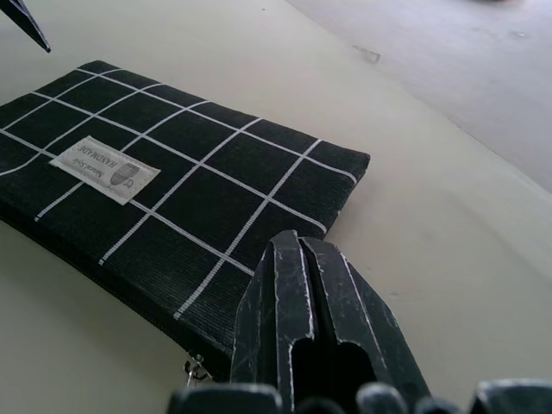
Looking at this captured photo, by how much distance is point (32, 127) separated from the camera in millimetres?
186

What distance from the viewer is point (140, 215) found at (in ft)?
0.478

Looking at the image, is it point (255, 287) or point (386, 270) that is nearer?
point (255, 287)

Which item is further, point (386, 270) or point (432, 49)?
point (432, 49)

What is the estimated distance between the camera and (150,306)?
0.120 m

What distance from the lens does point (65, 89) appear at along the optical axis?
0.213 m

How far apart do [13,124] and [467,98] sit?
0.964 feet

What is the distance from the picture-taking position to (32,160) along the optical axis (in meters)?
0.168

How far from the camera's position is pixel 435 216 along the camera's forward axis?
17.0 cm

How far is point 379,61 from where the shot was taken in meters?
0.278

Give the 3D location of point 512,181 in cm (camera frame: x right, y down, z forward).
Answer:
(13.6, -1.4, 19.0)

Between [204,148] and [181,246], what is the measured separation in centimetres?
6.6

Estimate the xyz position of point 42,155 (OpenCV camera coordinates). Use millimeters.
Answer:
(-116, -26, 171)

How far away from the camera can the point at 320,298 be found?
64 mm

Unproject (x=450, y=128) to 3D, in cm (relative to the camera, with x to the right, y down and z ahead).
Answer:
(11.7, -5.1, 22.1)

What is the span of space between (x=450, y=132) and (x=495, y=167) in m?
0.036

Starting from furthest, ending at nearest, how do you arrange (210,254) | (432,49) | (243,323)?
(432,49) > (210,254) > (243,323)

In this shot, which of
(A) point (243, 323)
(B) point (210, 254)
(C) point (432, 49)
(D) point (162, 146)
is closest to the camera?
(A) point (243, 323)

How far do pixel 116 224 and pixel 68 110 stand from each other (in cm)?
9.9

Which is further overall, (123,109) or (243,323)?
(123,109)

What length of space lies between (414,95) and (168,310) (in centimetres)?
22.4

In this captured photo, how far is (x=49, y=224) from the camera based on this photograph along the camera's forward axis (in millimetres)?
142

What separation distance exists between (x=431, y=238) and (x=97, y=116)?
19.1 cm
